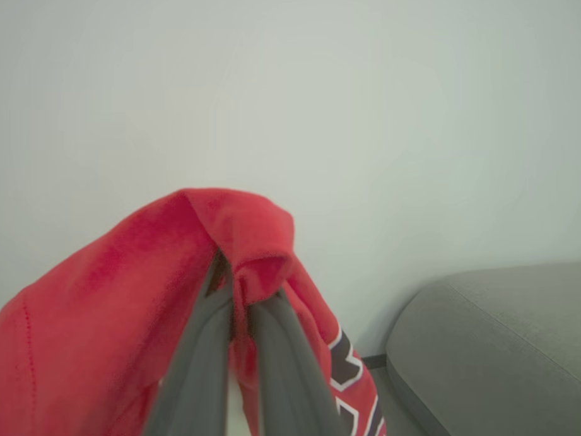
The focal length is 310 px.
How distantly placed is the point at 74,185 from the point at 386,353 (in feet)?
2.340

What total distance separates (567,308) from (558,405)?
183 millimetres

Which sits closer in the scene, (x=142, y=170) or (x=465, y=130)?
(x=142, y=170)

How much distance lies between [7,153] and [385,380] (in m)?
0.872

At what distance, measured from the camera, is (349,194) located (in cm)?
54.4

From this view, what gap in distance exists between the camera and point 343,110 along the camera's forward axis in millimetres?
468

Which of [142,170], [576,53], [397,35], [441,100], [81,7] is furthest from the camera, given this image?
[576,53]

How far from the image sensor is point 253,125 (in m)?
0.422

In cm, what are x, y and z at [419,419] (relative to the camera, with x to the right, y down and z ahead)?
(26.0, 41.0, 66.6)

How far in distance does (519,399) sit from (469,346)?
0.097 m

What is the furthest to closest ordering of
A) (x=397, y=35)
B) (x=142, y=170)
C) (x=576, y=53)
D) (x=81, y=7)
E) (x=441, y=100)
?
(x=576, y=53)
(x=441, y=100)
(x=397, y=35)
(x=142, y=170)
(x=81, y=7)

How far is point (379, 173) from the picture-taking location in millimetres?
549

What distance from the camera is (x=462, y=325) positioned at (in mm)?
586

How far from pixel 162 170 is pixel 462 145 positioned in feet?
1.728

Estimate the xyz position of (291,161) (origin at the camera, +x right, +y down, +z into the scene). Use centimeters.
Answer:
(0.2, -8.6, 47.1)

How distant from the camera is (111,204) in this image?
15.18 inches

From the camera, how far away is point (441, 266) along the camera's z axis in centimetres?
73.5

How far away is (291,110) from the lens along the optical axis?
434 millimetres

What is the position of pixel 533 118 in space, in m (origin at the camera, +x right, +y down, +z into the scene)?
(0.470, -0.194, 0.640)

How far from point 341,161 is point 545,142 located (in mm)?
485

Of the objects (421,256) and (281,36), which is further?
(421,256)

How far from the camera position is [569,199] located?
2.714 ft
